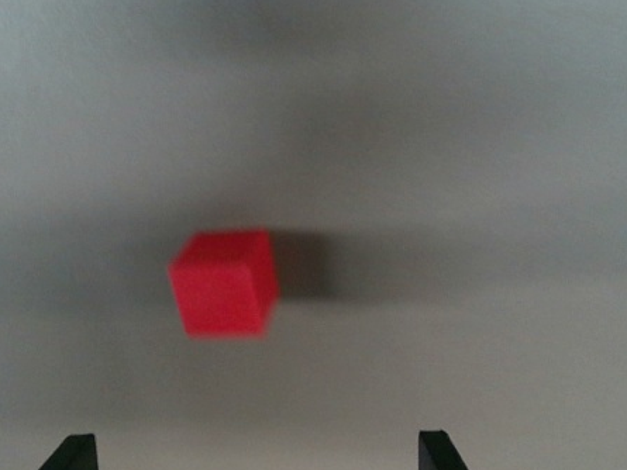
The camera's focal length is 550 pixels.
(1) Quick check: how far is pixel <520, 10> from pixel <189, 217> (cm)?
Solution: ~16.2 centimetres
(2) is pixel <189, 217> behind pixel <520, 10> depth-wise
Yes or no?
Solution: yes
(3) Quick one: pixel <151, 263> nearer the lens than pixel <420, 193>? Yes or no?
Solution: no
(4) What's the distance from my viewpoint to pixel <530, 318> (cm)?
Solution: Somewhere near 25.2 centimetres.
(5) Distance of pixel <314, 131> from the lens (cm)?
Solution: 22.9 centimetres.
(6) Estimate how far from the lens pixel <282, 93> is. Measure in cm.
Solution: Roughly 22.4 centimetres.
